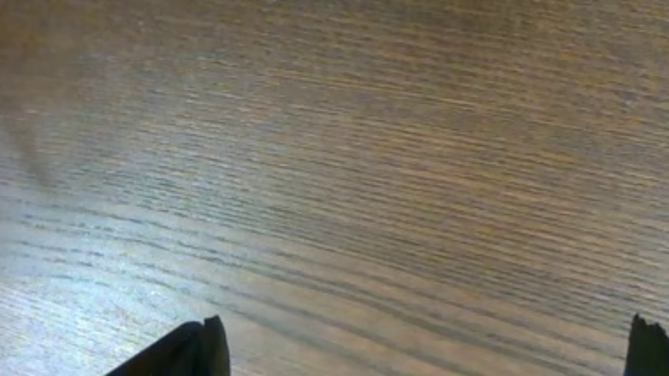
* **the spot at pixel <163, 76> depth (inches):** 7.7
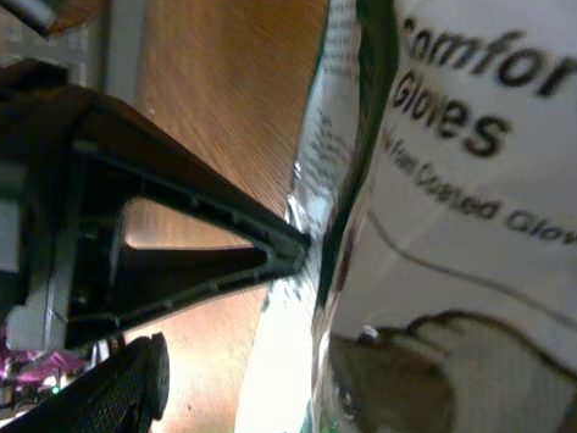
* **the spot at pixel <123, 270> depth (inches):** 5.2
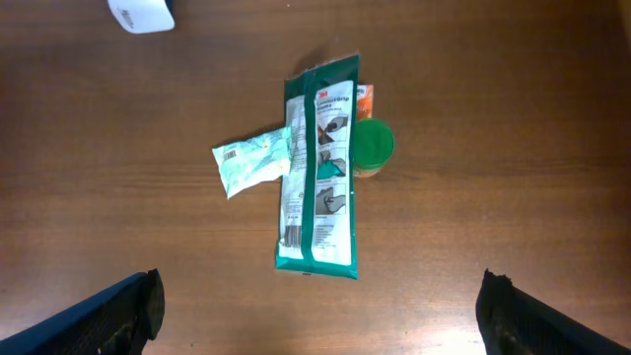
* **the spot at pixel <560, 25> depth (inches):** 21.4
